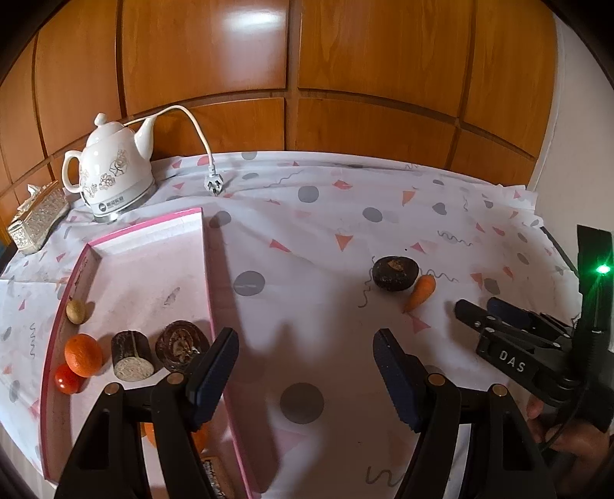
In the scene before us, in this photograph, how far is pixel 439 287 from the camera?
233mm

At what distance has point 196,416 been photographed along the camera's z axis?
0.062 metres

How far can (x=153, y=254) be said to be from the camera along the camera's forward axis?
0.789 ft

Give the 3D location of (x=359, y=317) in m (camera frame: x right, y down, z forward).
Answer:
(0.048, 0.045, 0.202)

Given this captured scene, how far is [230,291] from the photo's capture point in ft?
0.687

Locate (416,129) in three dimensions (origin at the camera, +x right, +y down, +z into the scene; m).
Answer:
(0.242, -0.297, 0.402)

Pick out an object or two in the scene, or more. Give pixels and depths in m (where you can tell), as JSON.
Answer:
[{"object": "carrot", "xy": [421, 293], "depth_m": 0.213}, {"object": "pink tray", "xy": [172, 265], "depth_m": 0.229}, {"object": "dark round fruit", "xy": [181, 344], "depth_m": 0.142}, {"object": "white kettle", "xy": [111, 169]}, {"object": "red tomato", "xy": [65, 379]}, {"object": "patterned tablecloth", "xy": [326, 214], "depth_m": 0.320}]

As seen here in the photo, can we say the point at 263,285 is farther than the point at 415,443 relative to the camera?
Yes

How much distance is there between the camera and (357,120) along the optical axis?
15.66 inches

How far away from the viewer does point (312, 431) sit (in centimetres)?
12.9

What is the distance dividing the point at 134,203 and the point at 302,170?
31.7 cm

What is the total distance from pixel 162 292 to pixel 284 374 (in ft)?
0.474

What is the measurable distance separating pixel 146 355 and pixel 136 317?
0.069m

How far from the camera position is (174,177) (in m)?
0.407

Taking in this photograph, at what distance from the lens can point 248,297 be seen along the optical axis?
0.207m

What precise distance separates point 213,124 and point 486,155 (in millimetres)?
653

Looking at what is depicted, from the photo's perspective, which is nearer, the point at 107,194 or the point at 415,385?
the point at 415,385

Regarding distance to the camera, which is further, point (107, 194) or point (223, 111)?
point (223, 111)
